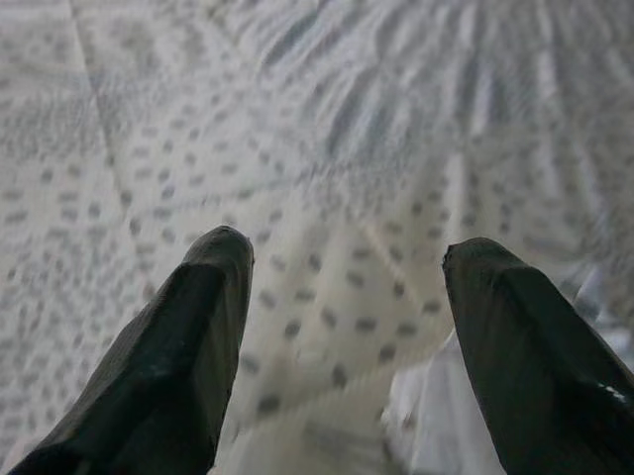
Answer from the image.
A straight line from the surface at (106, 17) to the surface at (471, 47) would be 12 in long.
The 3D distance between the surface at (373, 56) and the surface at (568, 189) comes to 7 in.
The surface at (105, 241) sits 7 in from the camera.
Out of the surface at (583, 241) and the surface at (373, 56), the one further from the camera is the surface at (373, 56).
